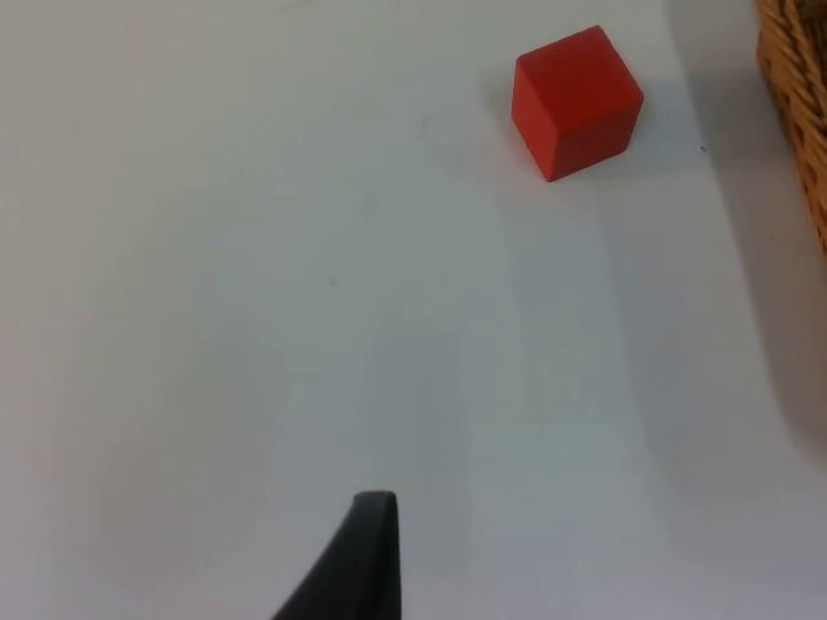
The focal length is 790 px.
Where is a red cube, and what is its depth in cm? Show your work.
Position in the image: (578, 100)
Edges: (547, 45), (604, 159)
Apparent span = √((604 - 547)² + (159 - 45)²) = 127 px
Physical span ≈ 6.6 cm
Depth = focal length × physical span / apparent span = 790 × 6.6 / 127 = 41.1 cm
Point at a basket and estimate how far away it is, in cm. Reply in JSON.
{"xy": [794, 25], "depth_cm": 37.7}
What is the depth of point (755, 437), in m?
0.374
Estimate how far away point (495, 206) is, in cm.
42.7
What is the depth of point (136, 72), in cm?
47.3
